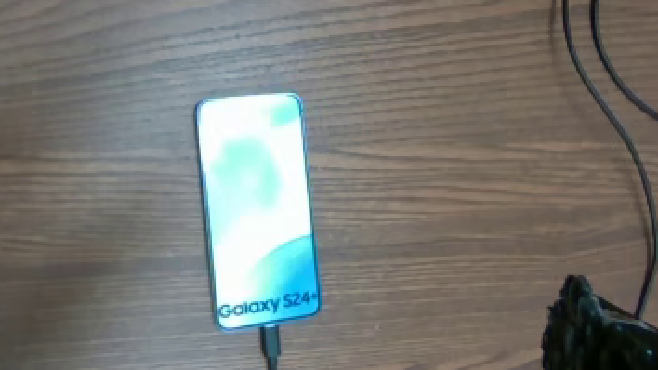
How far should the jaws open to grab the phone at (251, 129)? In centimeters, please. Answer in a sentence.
The span of the phone at (251, 129) from edge to edge is 7.5 cm.
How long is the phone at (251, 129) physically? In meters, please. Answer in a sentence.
The span of the phone at (251, 129) along its longest direction is 0.157 m.
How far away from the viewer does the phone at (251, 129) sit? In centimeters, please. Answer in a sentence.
The camera is separated from the phone at (251, 129) by 42.4 cm.
